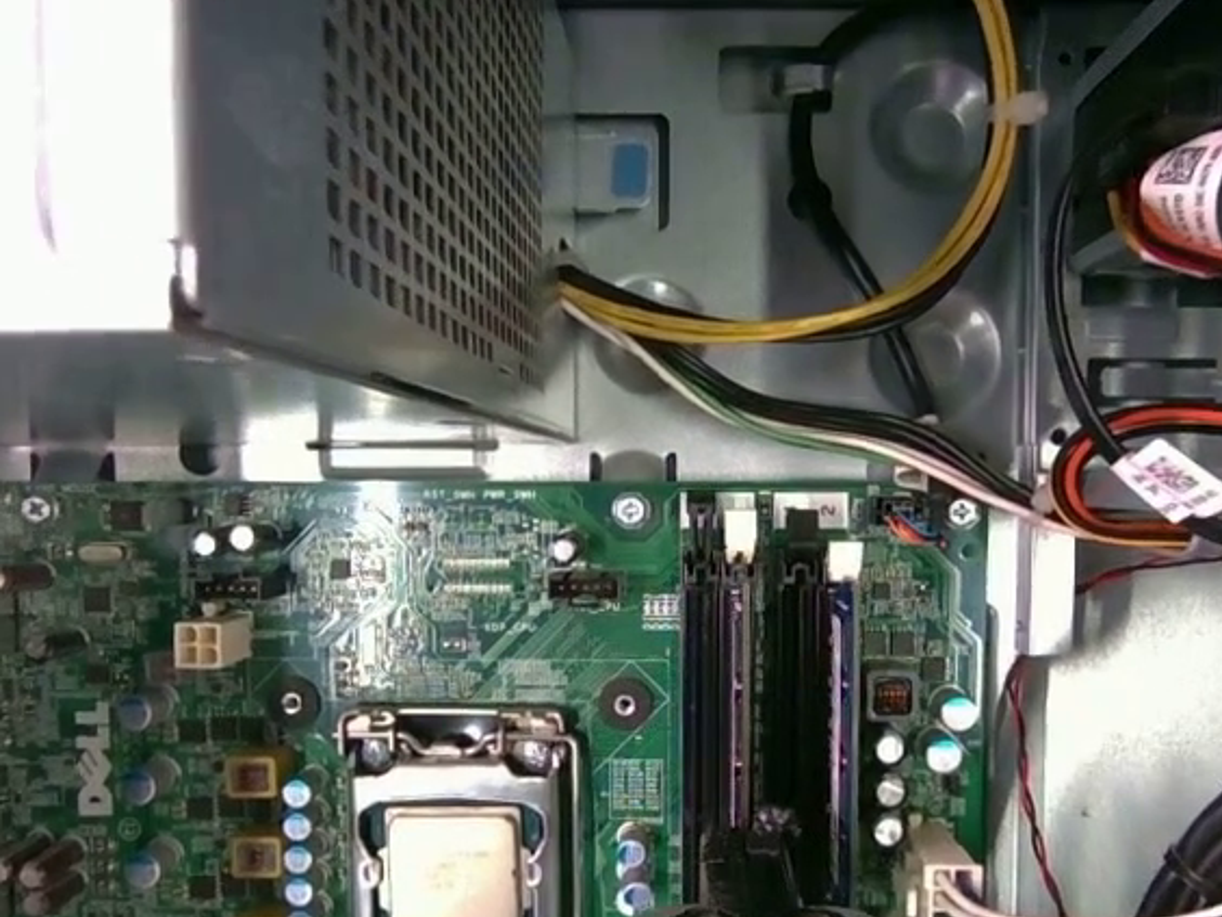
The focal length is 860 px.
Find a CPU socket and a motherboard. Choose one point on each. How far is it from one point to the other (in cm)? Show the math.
CPU socket: at (464, 792), depth ≈ 18.7 cm
Motherboard: at (334, 733), depth ≈ 19.0 cm
Gap in the image plane ≈ 3.2 cm
Depth gap = 19.0 - 18.7 = 0.3 cm
Total distance = sqrt(gap in the image plane^2 + depth gap^2) = sqrt(3.2^2 + 0.3^2) = 3.2 cm
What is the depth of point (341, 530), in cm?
19.1
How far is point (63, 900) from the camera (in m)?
0.193
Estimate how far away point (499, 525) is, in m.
0.190
